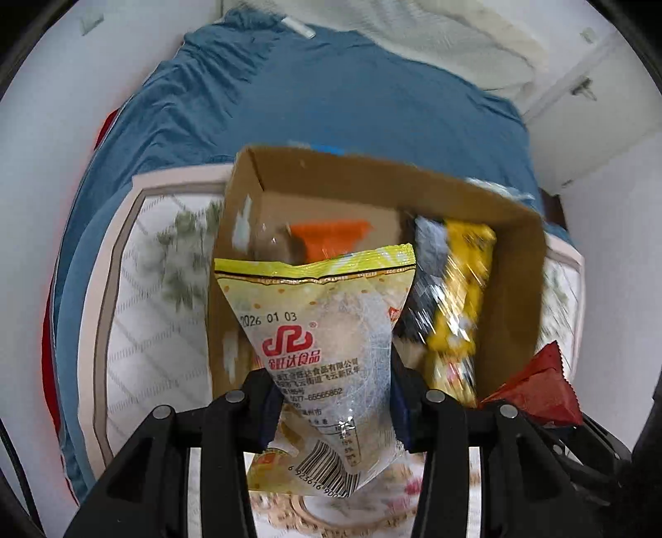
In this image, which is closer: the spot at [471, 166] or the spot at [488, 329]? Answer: The spot at [488, 329].
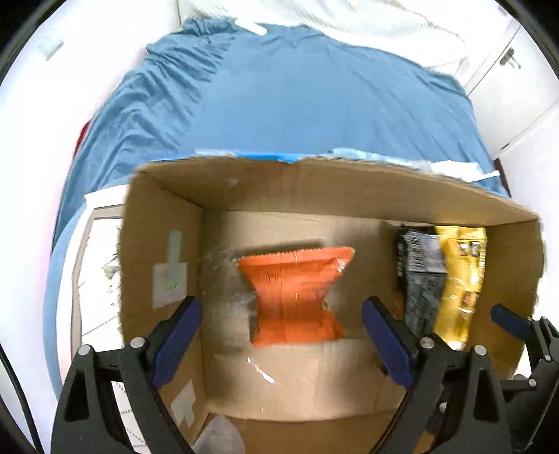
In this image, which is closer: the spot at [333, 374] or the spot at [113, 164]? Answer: The spot at [333, 374].
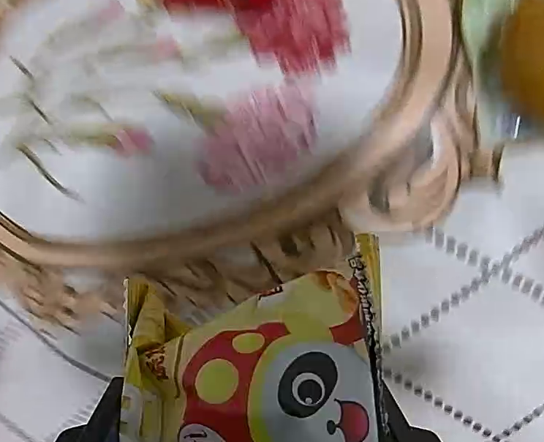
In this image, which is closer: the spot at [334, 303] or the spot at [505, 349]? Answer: The spot at [334, 303].
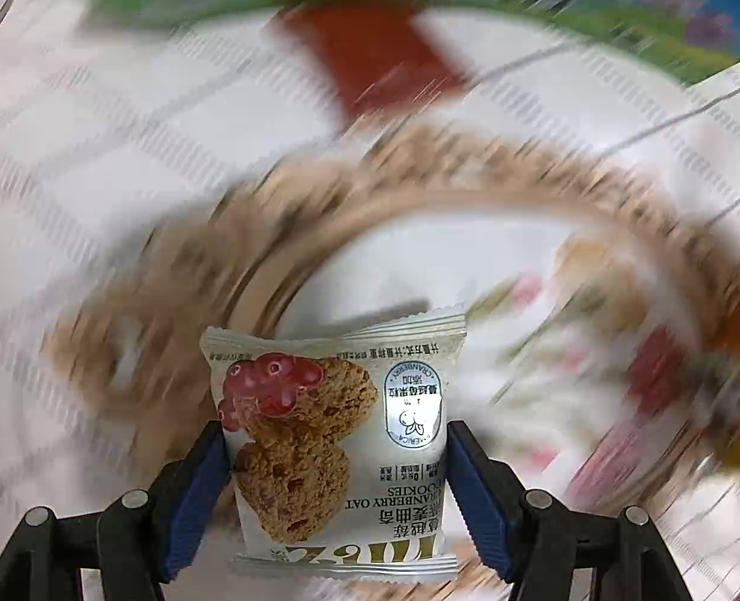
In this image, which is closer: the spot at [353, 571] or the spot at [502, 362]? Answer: The spot at [353, 571].
